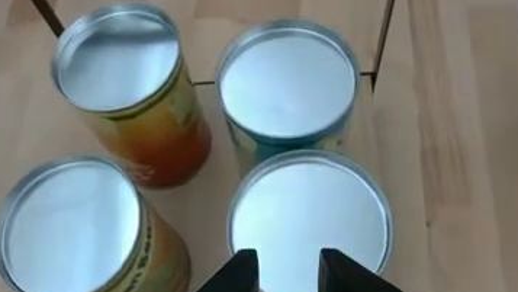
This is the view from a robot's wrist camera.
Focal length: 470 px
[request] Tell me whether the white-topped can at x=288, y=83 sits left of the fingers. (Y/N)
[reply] N
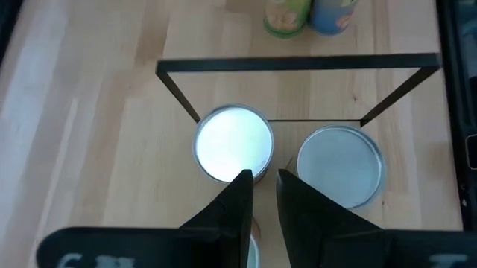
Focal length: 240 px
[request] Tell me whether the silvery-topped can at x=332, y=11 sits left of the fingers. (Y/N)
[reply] N
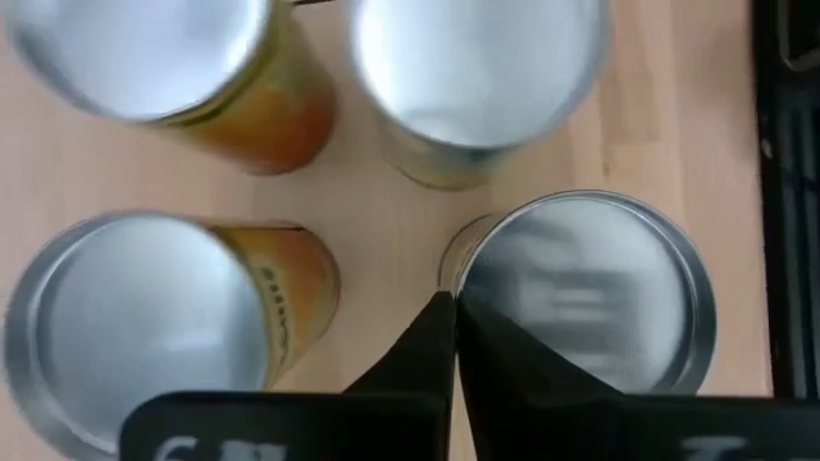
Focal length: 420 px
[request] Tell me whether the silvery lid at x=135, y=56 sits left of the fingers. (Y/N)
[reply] Y
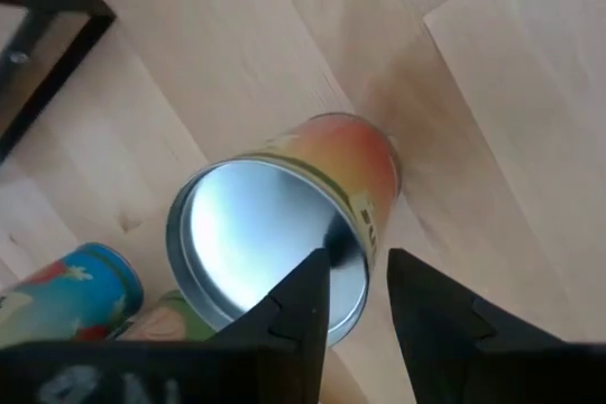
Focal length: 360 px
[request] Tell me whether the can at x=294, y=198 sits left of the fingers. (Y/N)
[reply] Y
